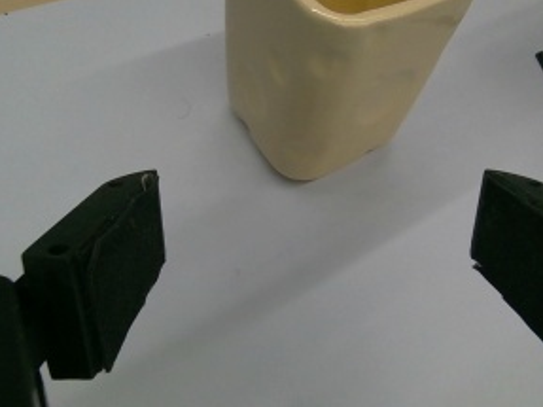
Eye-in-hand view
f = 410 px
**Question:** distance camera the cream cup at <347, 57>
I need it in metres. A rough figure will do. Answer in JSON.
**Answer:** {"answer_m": 0.14}

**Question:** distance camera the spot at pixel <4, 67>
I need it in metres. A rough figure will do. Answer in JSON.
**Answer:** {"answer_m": 0.25}

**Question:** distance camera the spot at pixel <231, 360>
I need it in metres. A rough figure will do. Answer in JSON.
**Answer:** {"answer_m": 0.19}

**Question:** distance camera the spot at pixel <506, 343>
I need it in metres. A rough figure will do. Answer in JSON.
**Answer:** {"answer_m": 0.20}

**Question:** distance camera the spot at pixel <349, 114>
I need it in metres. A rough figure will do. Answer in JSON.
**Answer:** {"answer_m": 0.18}

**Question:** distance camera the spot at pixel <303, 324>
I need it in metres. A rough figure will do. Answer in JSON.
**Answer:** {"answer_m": 0.20}

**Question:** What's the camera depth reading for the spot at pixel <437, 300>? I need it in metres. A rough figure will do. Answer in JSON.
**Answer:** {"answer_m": 0.21}

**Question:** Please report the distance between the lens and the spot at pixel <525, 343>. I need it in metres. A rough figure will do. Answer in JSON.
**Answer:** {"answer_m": 0.20}

